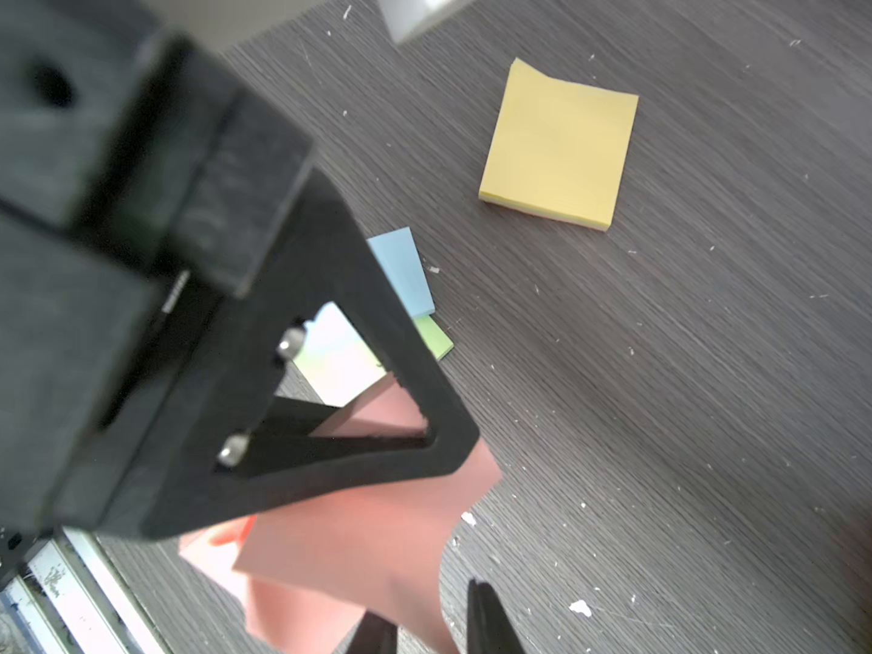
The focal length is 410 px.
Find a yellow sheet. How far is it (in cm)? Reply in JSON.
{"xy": [556, 158], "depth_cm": 23.2}
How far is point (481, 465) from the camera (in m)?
0.128
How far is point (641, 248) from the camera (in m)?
0.231
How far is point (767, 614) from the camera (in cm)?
20.4
